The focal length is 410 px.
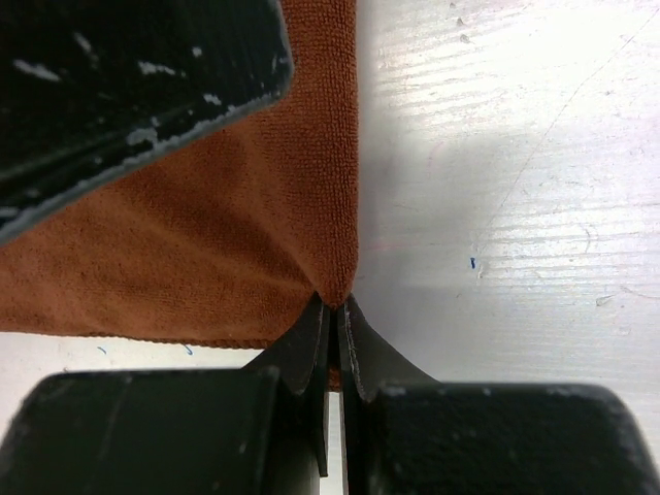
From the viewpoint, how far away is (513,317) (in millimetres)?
144

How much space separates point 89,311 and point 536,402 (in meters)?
0.197

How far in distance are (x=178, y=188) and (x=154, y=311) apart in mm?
56

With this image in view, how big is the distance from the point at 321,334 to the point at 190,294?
84mm

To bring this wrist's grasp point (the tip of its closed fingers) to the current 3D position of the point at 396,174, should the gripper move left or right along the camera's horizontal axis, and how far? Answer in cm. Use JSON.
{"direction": "right", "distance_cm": 2.2}

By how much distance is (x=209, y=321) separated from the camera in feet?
0.546

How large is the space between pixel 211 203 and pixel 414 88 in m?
0.083

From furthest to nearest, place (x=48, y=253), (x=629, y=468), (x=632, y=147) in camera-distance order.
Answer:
(x=48, y=253)
(x=632, y=147)
(x=629, y=468)

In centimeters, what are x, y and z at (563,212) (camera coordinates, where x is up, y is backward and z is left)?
(1.3, -13.1, -7.3)

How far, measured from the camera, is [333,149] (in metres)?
0.127

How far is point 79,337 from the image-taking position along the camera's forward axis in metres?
0.203

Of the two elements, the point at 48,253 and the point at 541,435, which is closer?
the point at 541,435

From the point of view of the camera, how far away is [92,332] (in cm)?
19.2

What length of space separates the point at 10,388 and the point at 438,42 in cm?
28.0

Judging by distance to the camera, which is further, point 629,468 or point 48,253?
point 48,253

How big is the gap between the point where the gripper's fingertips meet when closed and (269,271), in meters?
0.027

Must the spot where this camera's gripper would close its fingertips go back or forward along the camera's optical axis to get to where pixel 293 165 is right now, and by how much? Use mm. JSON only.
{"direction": "back", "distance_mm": 18}

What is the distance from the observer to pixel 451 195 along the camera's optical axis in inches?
5.47

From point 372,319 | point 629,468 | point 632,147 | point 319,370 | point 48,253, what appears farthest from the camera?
point 48,253

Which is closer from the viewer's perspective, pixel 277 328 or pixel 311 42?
pixel 311 42

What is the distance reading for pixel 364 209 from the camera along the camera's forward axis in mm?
148

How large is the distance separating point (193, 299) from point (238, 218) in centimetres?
4.2

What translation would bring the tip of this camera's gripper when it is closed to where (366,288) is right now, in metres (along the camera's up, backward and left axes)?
(0.005, -0.006, -0.012)

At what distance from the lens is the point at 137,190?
154 millimetres

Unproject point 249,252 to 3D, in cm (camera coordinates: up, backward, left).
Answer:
(0.1, -15.2, 3.3)

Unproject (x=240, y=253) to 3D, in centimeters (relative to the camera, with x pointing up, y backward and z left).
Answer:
(0.0, -15.2, 3.7)

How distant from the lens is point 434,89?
132 millimetres
